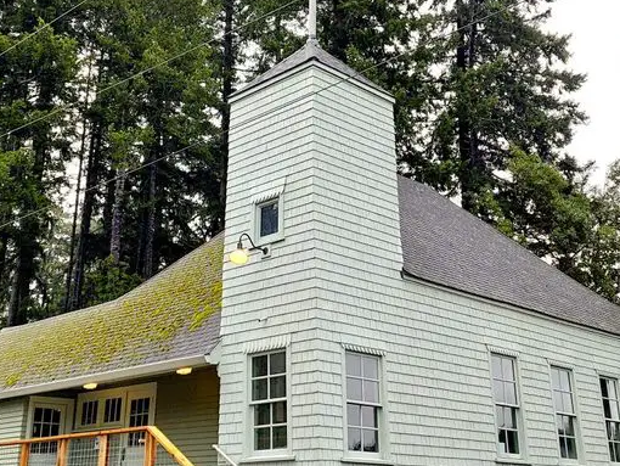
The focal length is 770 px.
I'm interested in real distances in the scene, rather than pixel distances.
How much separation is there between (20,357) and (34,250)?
11.0m

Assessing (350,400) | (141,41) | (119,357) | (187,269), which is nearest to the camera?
(350,400)

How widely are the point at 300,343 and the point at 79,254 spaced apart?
1925 cm

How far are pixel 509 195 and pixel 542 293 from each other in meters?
13.2

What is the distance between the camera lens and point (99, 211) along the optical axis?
3318 centimetres

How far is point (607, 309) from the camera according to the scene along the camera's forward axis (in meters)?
17.7

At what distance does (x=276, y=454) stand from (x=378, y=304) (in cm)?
250

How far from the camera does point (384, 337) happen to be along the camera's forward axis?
36.3 feet

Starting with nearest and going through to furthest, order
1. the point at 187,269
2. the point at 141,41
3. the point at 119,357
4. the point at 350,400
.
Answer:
the point at 350,400, the point at 119,357, the point at 187,269, the point at 141,41

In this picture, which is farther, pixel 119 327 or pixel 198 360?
pixel 119 327

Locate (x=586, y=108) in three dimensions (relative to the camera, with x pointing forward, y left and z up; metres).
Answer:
(31.14, -11.09, 5.01)

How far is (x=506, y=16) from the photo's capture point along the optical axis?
1212 inches

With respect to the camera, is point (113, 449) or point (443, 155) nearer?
point (113, 449)

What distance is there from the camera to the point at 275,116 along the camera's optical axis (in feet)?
38.5

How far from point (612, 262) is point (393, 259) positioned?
17946 mm

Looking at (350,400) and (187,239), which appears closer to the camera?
(350,400)

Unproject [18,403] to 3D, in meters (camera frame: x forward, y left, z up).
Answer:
(15.08, 5.63, -3.27)

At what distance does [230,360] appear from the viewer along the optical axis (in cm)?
1113

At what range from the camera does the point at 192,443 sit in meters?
13.0

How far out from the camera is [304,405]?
9963 mm

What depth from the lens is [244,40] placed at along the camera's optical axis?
28.3 metres

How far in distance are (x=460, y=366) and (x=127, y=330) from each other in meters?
5.96

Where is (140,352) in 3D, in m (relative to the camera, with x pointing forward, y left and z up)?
(12.50, 2.72, -1.89)
